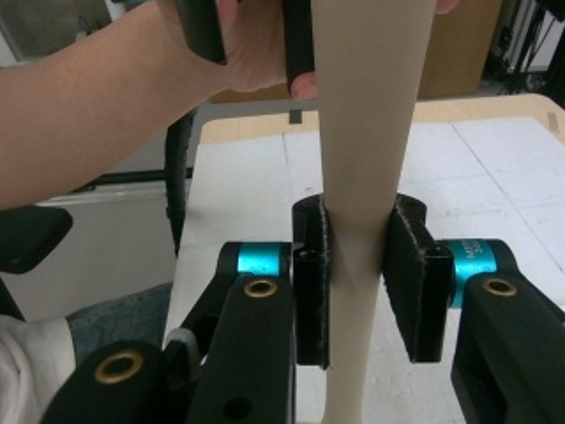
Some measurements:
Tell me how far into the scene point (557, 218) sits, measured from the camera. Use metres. Looks like 0.405 metres.
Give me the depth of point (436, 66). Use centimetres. That's 195.3 centimetres.
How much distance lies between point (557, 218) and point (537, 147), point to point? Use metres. About 0.153 metres.
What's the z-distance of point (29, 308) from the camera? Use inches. The depth is 46.9 inches.
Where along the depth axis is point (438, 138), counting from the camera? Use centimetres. Approximately 54.2 centimetres.
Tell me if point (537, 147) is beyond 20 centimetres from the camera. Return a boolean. true
